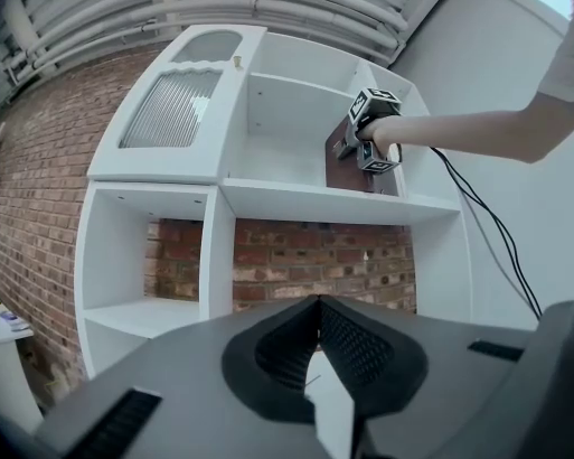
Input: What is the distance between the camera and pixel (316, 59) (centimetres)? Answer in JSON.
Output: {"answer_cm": 46.6}
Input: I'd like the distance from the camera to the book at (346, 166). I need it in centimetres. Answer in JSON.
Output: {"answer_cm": 38.1}
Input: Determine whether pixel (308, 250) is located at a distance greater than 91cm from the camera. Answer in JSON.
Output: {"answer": false}
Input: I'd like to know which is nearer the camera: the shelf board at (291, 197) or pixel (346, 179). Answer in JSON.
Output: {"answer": "shelf board at (291, 197)"}
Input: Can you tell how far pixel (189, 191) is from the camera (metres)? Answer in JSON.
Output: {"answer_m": 0.264}
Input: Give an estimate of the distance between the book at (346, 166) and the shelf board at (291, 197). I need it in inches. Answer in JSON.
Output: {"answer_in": 6.9}
